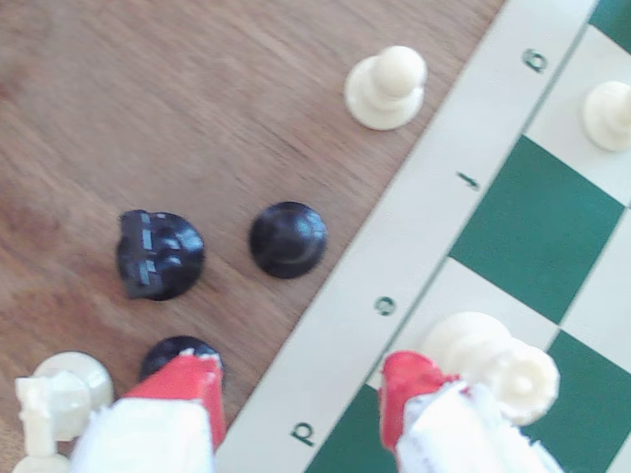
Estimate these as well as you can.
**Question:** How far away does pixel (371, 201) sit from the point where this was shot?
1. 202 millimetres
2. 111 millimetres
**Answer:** 1. 202 millimetres

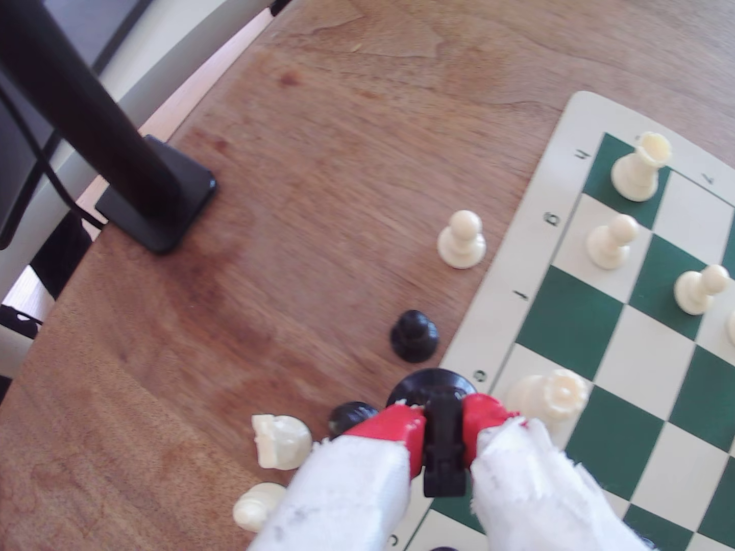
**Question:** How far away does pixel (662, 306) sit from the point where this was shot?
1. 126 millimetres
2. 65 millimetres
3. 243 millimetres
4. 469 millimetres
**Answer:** 3. 243 millimetres

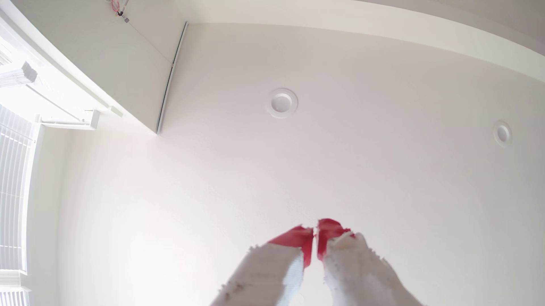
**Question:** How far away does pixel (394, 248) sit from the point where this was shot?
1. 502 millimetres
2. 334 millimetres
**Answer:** 2. 334 millimetres

